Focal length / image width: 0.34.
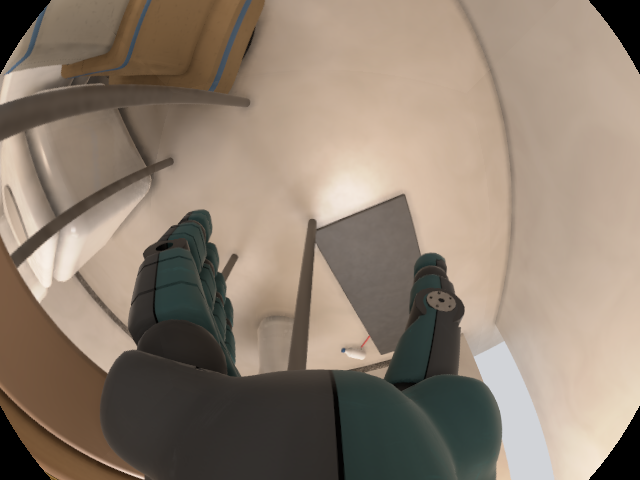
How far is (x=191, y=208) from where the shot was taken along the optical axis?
2.810 ft

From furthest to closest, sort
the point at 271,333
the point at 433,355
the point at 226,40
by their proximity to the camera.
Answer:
the point at 271,333 > the point at 226,40 > the point at 433,355

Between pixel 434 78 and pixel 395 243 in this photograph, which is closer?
pixel 434 78

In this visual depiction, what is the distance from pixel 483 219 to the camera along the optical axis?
84.6 centimetres

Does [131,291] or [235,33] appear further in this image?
[131,291]

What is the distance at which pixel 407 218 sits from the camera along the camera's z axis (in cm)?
84.3

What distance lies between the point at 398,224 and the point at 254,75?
804mm

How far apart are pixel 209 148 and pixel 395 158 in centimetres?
71.5

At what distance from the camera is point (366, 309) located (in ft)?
3.71

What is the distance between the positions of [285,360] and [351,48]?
4.596ft

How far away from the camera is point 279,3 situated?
425mm

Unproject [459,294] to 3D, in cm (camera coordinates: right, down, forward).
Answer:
(85.1, 33.3, 110.8)

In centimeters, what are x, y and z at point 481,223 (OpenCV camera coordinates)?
(79.2, -8.1, 85.8)

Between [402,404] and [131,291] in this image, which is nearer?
[402,404]

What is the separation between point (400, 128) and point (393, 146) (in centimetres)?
7.4

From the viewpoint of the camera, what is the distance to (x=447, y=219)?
85.7cm

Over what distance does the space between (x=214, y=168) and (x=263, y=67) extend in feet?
1.42

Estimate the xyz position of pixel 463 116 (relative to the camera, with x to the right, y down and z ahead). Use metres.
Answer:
(0.560, -0.482, 0.620)

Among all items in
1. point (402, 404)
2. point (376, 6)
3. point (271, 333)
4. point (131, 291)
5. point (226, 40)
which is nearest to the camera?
point (402, 404)

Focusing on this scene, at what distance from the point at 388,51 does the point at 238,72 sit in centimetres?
53.3

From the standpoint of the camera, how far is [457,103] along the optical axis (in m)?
0.60

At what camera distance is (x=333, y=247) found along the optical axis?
92.5cm

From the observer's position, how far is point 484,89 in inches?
21.35
